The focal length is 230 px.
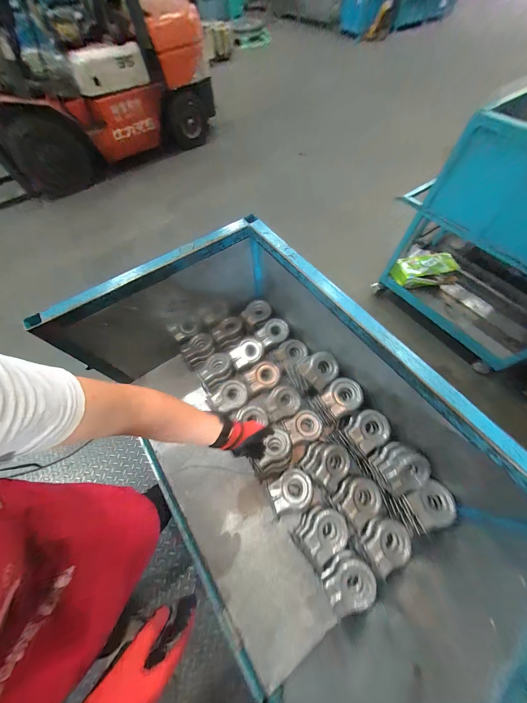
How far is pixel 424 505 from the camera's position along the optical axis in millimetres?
608

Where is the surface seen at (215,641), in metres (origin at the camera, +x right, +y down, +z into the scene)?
(-0.160, 0.975, 0.768)

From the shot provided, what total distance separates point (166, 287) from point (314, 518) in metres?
0.76

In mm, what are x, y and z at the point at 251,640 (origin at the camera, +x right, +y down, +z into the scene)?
(-30, 700, 554)

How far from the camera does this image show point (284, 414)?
2.406ft

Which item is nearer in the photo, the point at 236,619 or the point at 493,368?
the point at 236,619

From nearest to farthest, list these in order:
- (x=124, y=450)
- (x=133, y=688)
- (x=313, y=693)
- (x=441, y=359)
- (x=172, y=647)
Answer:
(x=133, y=688) < (x=172, y=647) < (x=313, y=693) < (x=124, y=450) < (x=441, y=359)

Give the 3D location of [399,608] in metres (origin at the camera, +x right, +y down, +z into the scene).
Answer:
(0.304, 0.575, 0.511)

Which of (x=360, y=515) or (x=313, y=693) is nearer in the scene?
(x=313, y=693)

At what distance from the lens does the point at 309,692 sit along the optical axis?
0.47 m

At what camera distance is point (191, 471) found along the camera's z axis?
2.337ft

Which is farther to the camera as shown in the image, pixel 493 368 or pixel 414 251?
pixel 414 251

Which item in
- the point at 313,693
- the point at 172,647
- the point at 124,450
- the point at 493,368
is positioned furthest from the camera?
the point at 493,368

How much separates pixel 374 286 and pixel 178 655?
6.371ft

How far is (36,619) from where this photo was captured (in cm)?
37.2

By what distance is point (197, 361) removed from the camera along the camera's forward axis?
843 mm

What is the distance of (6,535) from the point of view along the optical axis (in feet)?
0.65

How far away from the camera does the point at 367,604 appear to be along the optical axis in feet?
1.75

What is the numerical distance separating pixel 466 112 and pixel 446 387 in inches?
60.35

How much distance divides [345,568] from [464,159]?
1528mm

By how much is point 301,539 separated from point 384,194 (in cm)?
187.9

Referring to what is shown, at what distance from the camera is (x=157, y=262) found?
585 mm

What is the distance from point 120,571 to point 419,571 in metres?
0.68
